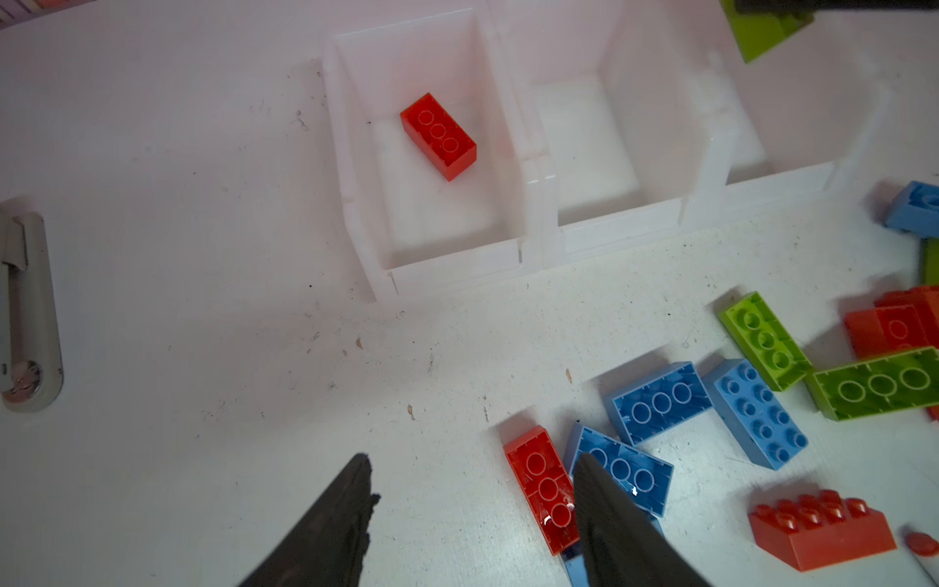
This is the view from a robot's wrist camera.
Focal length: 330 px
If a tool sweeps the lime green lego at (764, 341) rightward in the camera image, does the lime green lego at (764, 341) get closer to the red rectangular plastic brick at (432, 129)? no
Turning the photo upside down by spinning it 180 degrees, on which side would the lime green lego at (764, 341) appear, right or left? left
